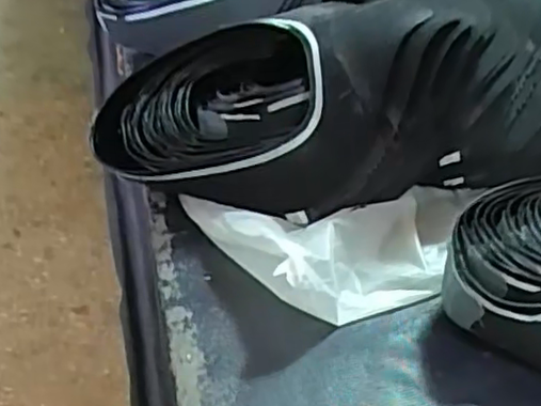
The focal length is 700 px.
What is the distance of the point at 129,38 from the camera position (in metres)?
0.733

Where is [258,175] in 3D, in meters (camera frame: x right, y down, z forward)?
(-0.008, -0.018, 0.499)

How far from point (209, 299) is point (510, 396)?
204 mm

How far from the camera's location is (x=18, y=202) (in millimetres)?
1753

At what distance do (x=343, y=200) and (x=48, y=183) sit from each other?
152.3 centimetres

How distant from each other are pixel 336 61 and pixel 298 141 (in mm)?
60

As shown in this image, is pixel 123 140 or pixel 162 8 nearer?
pixel 123 140

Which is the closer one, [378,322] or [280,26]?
[378,322]

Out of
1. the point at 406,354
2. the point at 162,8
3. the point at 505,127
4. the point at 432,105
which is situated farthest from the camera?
the point at 162,8

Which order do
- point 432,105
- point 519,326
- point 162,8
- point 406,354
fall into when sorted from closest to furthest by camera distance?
point 519,326 < point 406,354 < point 432,105 < point 162,8

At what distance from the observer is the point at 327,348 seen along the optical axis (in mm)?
437

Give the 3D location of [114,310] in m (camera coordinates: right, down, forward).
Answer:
(-0.321, 0.225, 1.457)

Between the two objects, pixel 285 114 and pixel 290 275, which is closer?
pixel 290 275

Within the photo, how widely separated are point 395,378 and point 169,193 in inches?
8.89

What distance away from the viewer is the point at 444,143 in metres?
0.506

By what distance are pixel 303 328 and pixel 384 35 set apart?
0.201 meters

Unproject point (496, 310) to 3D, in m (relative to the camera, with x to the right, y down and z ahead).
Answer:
(0.132, 0.062, 0.397)

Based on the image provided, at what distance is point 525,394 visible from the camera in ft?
1.339

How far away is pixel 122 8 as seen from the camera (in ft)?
2.334

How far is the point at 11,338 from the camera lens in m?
1.417

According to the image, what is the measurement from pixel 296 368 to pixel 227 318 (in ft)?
0.201

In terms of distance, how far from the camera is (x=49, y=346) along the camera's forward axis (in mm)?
1455

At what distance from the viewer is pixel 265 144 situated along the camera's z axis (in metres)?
0.499
